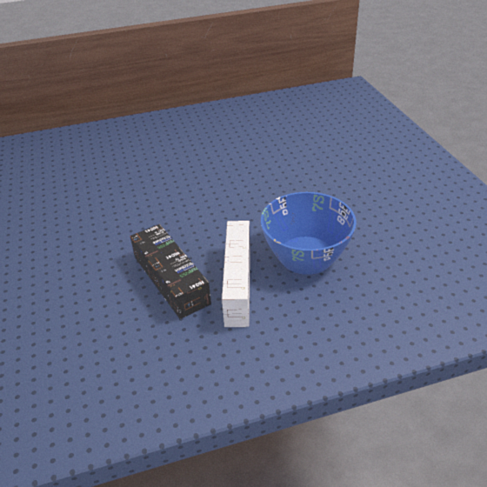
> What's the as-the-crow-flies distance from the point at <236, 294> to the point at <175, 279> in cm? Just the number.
7
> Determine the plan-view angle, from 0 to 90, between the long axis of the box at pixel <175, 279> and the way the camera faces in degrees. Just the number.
30
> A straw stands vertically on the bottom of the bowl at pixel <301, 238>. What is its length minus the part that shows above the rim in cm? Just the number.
5
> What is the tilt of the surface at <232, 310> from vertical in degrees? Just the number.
0
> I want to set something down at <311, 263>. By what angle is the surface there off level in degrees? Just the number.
68
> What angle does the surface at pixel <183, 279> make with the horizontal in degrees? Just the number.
0
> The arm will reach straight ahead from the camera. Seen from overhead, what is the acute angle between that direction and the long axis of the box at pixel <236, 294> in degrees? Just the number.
3
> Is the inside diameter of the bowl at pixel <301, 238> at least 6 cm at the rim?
yes
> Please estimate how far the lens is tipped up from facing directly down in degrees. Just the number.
49
